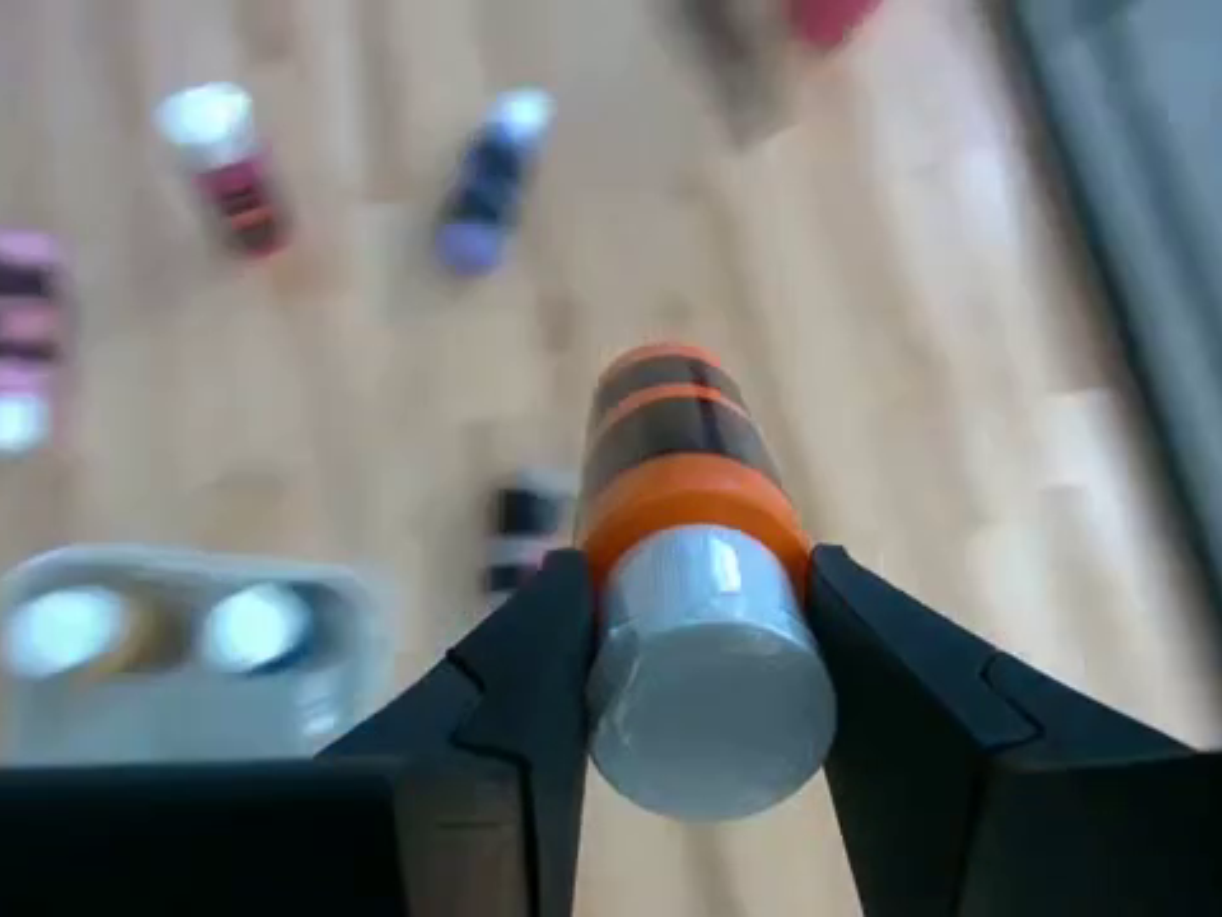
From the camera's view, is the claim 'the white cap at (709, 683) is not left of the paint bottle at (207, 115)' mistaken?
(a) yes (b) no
b
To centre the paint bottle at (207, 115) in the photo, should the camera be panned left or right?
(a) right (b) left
b
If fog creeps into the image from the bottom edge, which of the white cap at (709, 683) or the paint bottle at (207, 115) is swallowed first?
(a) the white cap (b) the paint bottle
a
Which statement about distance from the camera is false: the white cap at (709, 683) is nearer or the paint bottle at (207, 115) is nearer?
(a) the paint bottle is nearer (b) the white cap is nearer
a
